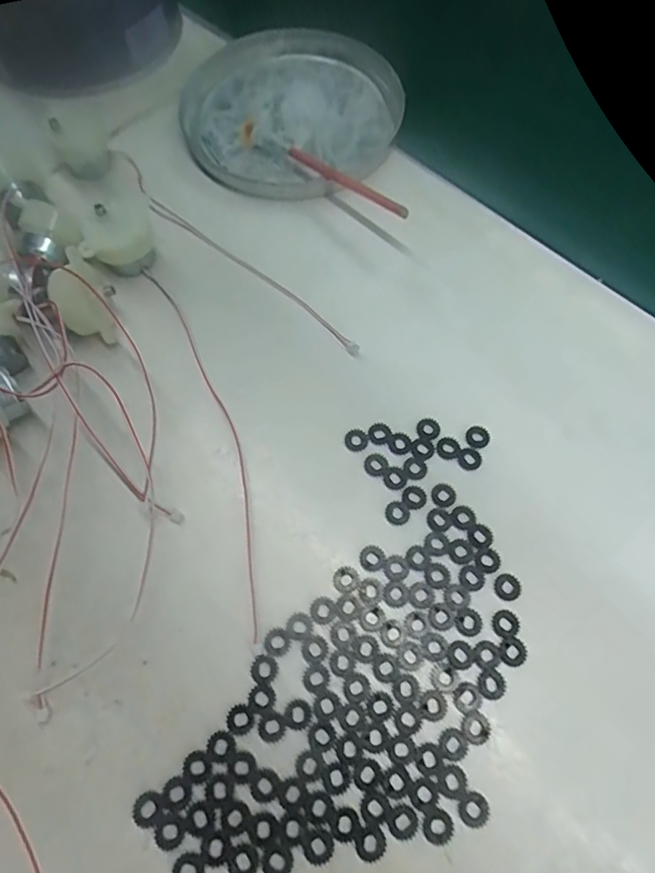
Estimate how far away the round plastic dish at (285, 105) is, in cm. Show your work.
Opposite edges: (179, 112), (405, 112)
Real size ≈ 13.9 cm
Apparent size = 405 - 179 = 226 px
Focal length ≈ 530 px
Distance = focal length · real size / apparent size = 530 · 13.9 / 226 = 32.6 cm
